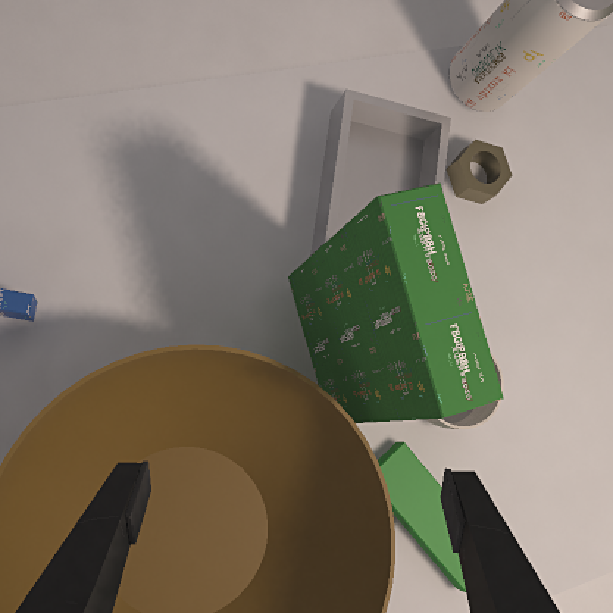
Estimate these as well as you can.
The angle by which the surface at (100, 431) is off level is 51 degrees.
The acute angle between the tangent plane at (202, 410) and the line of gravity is 42 degrees.
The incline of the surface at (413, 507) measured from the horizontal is 0 degrees.
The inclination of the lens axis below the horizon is 72 degrees.
